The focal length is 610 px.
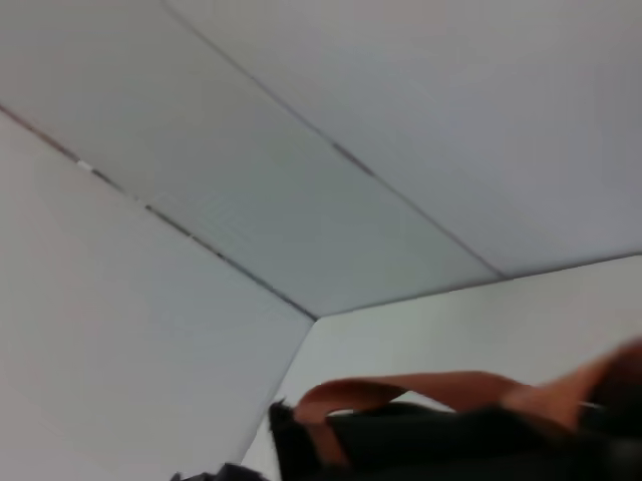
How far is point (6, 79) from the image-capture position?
2.322 feet

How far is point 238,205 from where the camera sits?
70.7cm

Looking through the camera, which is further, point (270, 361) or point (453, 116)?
point (270, 361)

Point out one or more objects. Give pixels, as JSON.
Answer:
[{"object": "orange strap", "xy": [401, 387]}]

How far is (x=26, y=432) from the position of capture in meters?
0.743

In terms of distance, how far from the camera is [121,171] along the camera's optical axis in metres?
0.780

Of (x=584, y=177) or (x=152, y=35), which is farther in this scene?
(x=152, y=35)

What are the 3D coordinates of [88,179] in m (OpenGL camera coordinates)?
(-0.319, 0.083, -0.816)

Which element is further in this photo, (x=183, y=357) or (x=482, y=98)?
(x=183, y=357)

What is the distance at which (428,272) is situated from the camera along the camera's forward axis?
0.629 metres

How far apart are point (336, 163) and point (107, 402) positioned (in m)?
0.472

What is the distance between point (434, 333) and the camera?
61.7cm

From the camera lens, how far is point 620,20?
0.306 metres

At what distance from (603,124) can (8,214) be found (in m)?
0.694

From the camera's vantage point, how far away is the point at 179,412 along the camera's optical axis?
2.705ft

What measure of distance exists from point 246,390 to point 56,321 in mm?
269

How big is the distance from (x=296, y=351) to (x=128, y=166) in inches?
14.05

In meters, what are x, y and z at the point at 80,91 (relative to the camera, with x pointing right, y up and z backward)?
(-0.262, 0.160, -0.650)
